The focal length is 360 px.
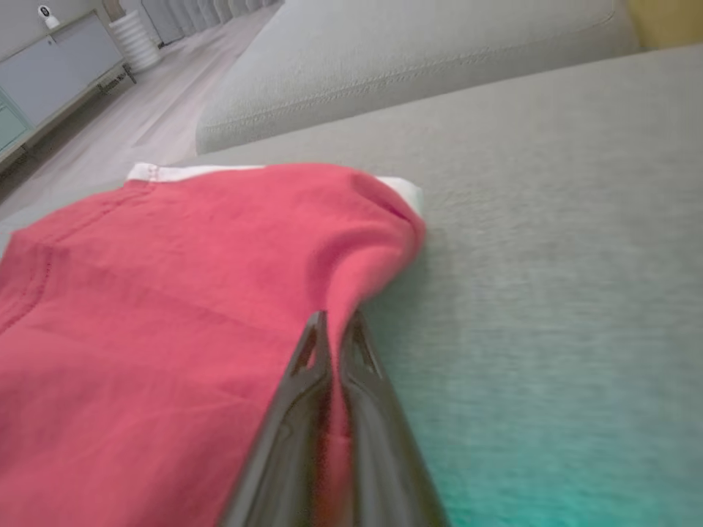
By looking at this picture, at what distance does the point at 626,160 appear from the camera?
0.150 m

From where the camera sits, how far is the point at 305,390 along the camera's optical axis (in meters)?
0.073

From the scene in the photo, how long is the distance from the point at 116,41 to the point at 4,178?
1.308 m

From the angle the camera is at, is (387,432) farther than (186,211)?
No

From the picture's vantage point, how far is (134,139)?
171.5 cm

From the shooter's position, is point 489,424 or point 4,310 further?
point 4,310

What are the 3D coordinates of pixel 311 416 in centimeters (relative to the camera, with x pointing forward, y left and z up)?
(7.0, 0.8, -3.1)

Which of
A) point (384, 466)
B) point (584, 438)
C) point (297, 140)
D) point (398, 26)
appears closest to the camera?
point (384, 466)

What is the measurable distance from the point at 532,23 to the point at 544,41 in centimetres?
2.5

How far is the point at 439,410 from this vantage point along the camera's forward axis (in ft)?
0.330

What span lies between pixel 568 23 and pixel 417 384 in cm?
43.6

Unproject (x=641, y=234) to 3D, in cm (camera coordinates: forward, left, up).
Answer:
(12.3, -9.5, 0.9)

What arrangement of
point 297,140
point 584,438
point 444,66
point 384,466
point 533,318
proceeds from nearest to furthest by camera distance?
point 384,466, point 584,438, point 533,318, point 297,140, point 444,66

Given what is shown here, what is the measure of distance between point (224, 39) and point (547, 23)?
9.610ft

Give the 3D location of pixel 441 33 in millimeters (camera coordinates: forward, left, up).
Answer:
(415, -97, 250)

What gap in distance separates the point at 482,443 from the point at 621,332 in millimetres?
51

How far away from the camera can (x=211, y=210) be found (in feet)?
0.473

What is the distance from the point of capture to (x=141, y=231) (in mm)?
143

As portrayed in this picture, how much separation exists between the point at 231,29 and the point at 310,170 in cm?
350.5

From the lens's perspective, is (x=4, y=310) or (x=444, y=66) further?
(x=444, y=66)

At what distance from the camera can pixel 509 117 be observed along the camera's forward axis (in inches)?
7.92

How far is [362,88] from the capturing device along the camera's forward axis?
1.402ft

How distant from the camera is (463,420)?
0.097 meters
